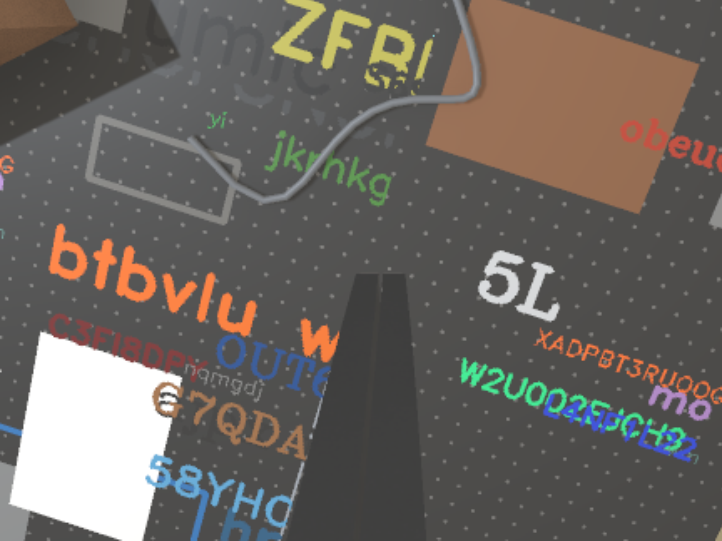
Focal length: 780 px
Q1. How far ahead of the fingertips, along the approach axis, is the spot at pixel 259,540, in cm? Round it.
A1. 14 cm.

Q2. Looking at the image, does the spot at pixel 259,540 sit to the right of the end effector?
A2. No.

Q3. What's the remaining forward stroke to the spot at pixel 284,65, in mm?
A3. 240 mm.

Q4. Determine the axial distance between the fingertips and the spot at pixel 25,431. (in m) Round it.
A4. 0.17 m.

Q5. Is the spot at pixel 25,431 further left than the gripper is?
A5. Yes.

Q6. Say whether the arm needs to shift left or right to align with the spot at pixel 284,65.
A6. Left.

